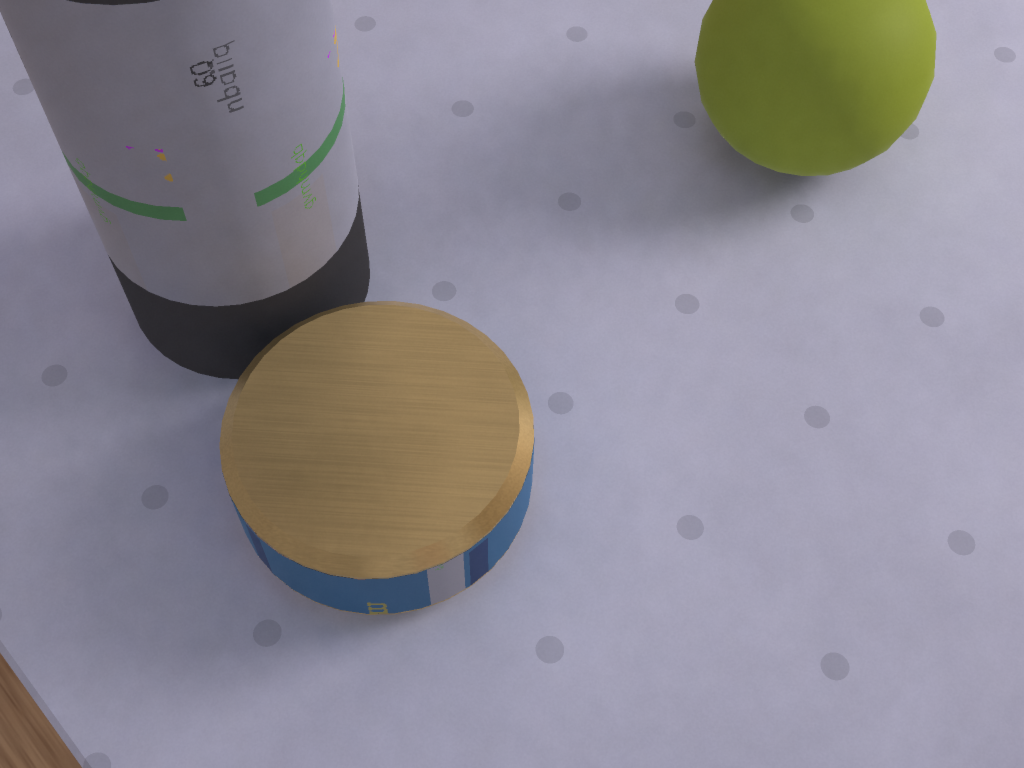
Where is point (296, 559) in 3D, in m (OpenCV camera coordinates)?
(-0.055, 0.045, 0.328)

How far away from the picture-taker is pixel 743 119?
0.40 metres

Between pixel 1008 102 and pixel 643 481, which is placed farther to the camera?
pixel 1008 102

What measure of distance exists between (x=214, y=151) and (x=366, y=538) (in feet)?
0.34

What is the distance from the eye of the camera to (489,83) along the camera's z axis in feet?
1.49

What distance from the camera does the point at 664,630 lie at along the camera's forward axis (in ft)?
1.16

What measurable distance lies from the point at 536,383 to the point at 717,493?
6.4 cm

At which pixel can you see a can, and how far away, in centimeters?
(379, 456), 33.9 centimeters

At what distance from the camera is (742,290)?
41.0 centimetres

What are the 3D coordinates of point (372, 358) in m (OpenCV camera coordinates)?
(-0.039, -0.007, 0.355)

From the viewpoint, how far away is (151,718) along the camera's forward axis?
33.9cm

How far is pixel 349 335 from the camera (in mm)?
359

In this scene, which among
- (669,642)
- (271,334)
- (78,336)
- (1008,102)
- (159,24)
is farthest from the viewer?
(1008,102)

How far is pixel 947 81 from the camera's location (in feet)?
1.50

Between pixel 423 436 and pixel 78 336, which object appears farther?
pixel 78 336

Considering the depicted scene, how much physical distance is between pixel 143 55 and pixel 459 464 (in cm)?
12.9

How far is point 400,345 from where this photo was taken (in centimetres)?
35.7
